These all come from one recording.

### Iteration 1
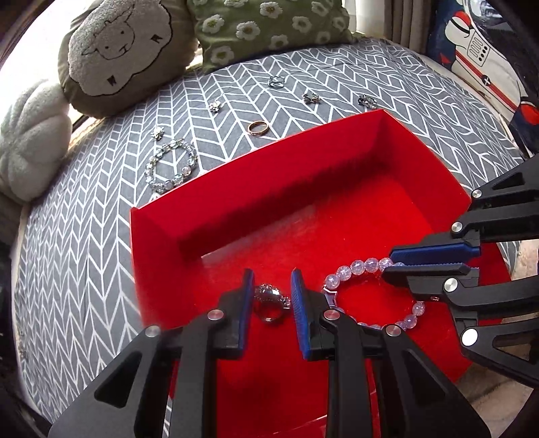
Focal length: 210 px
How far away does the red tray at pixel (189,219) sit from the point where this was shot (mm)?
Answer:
142

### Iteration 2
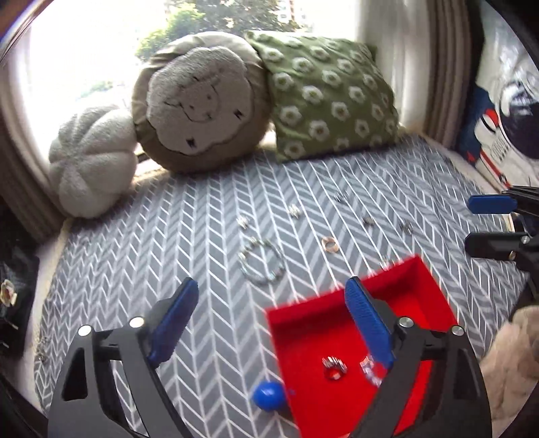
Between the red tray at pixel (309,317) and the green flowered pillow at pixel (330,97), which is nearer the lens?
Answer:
red tray
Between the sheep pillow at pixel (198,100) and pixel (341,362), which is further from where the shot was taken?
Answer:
sheep pillow at pixel (198,100)
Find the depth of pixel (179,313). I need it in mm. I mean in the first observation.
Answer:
110

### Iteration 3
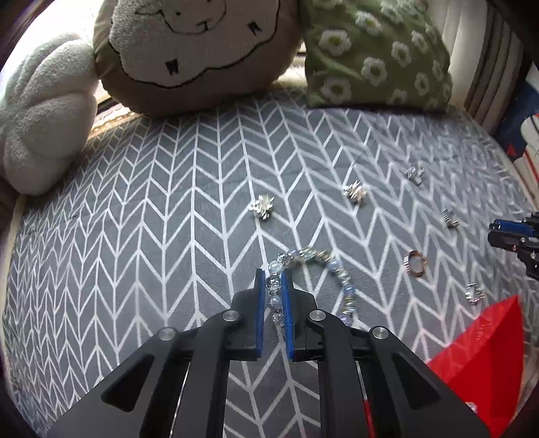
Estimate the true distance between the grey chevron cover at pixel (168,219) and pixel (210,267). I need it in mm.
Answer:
64
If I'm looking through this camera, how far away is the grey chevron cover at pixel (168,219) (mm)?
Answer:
174
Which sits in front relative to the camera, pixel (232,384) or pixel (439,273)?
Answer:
pixel (232,384)
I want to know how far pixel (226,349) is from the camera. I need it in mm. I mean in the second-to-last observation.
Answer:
209

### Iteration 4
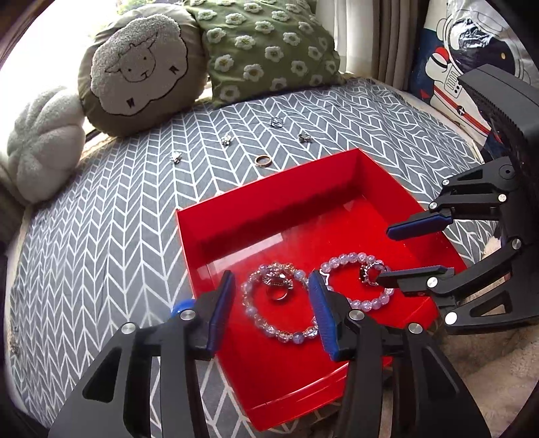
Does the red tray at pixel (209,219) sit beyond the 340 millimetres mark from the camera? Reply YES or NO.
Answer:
NO
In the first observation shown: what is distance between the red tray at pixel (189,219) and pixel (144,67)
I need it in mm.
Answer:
377
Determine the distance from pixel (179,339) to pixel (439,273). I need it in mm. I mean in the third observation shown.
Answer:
207
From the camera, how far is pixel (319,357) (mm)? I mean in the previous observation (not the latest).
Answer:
63
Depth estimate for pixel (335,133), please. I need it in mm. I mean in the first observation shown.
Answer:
133
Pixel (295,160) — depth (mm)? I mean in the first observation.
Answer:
140
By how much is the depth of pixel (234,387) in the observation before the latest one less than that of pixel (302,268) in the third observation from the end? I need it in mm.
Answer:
169
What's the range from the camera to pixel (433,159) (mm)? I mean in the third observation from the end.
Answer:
435
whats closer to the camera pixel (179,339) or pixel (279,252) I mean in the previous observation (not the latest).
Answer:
pixel (179,339)
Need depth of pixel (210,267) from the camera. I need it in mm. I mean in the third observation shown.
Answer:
152
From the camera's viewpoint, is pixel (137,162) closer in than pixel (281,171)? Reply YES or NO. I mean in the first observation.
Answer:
NO
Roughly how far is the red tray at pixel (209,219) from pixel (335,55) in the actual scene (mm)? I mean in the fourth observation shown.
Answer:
590
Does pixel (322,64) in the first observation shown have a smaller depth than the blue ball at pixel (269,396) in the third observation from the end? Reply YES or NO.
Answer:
NO
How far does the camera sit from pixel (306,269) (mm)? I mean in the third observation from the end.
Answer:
275
